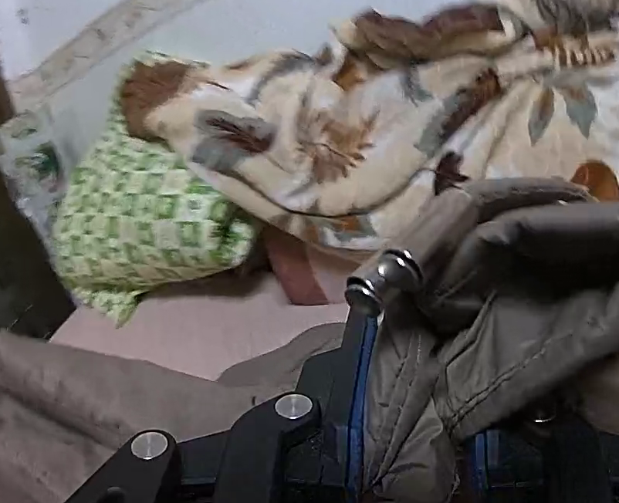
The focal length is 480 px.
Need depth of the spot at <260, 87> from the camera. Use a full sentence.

The spot at <260, 87> appears at a camera distance of 73.0 cm.

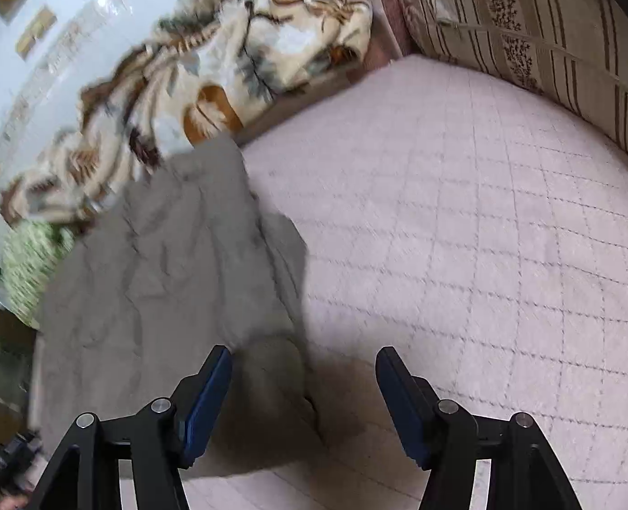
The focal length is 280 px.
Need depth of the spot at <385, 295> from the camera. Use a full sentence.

The spot at <385, 295> appears at a camera distance of 19.2 cm.

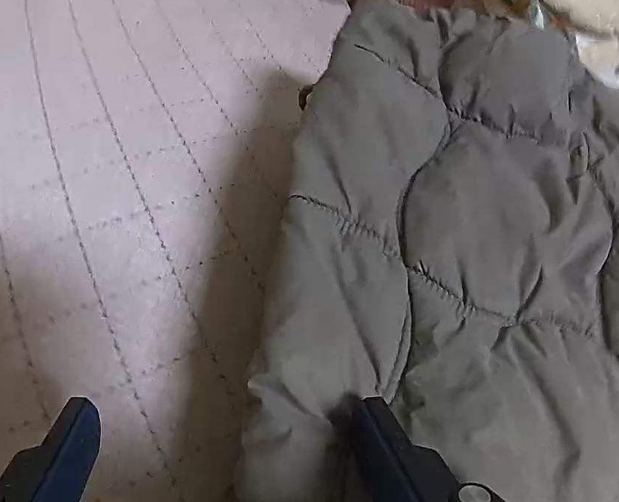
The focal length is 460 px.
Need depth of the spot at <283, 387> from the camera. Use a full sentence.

The spot at <283, 387> appears at a camera distance of 10.8 cm.

